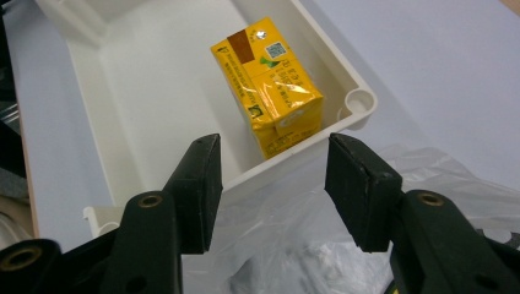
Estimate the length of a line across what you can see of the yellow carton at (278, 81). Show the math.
Actual size ≈ 3.9 cm
Edge pixels: (238, 102), (303, 69)
Apparent size = √((303 - 238)² + (102 - 69)²) = 73 px
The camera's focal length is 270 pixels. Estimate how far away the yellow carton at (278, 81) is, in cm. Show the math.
Distance = focal length · actual size / apparent size = 270 · 3.9 / 73 = 14.4 cm
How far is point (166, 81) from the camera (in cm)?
28.8
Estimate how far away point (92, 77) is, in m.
0.29
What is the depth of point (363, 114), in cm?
15.9
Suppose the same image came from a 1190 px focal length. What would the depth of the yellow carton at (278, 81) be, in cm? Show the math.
Distance = focal length · actual size / apparent size = 1190 · 3.9 / 73 = 63.6 cm
